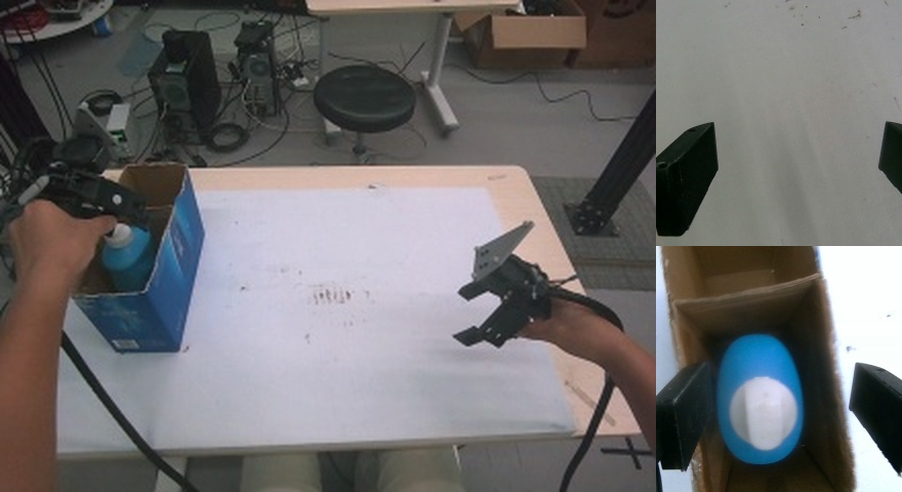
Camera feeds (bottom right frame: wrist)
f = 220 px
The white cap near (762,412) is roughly 0.032 metres across.
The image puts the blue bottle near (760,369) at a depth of 0.121 metres.
